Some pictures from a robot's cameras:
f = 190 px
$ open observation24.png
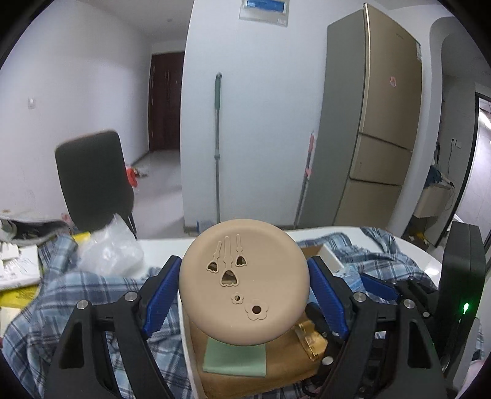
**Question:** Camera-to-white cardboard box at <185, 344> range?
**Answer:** 14.9 cm

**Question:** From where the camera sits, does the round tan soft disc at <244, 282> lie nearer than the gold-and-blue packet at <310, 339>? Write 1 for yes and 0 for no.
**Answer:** 1

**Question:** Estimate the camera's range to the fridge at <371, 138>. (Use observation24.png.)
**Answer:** 77.1 cm

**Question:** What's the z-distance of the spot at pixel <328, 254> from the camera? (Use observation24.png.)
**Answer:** 29.0 cm

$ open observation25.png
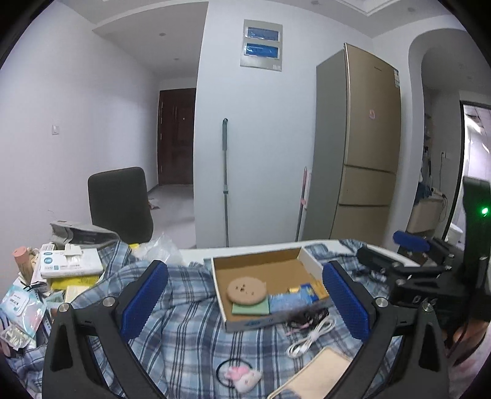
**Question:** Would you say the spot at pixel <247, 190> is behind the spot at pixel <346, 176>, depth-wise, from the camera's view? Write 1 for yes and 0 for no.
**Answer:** 1

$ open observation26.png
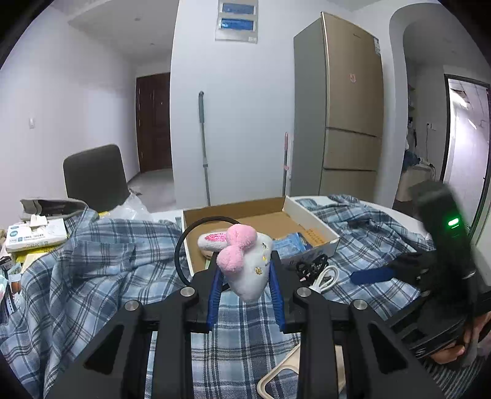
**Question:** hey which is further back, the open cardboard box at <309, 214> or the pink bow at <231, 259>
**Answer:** The open cardboard box

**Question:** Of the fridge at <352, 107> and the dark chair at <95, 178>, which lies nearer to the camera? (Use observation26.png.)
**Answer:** The dark chair

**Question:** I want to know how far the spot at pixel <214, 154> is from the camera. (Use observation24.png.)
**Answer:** 122.1 cm

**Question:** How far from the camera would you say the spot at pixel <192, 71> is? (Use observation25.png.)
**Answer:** 294.7 cm

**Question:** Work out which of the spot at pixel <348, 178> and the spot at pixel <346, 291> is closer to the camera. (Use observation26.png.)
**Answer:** The spot at pixel <346, 291>

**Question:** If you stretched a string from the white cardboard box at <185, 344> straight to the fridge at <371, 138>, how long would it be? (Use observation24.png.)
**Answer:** 107.4 cm

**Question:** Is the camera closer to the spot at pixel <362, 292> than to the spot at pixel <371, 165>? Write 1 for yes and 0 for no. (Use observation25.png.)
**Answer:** 1

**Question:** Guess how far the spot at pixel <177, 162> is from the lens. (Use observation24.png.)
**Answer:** 310.0 cm

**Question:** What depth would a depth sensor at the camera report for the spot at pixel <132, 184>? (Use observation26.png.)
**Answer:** 305.7 cm

